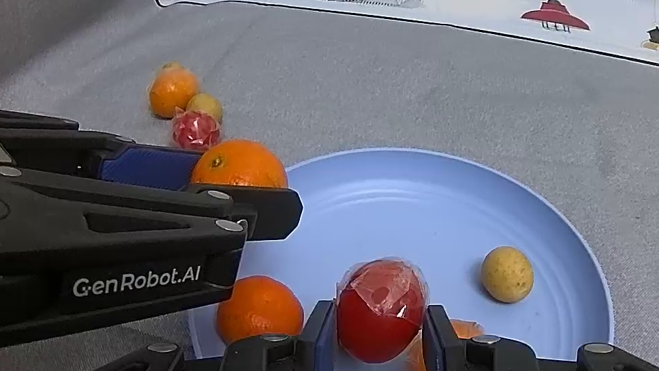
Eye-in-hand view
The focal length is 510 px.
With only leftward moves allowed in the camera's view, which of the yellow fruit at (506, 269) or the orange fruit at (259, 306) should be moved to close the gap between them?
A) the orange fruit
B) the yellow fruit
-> B
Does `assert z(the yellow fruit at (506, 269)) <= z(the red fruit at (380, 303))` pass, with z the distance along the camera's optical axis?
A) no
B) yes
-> A
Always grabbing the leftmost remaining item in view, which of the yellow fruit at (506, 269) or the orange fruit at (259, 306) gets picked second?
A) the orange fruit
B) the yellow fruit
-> B
